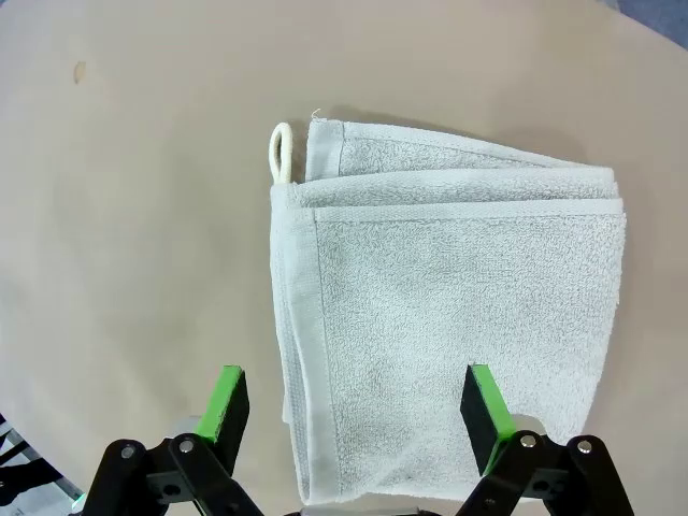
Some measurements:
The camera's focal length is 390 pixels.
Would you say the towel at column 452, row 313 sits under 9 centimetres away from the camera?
no
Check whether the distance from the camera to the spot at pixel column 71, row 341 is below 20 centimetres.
no
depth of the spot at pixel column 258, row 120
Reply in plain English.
Its depth is about 20.6 centimetres.
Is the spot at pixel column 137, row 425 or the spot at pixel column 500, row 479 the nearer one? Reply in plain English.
The spot at pixel column 500, row 479, by the look of it.
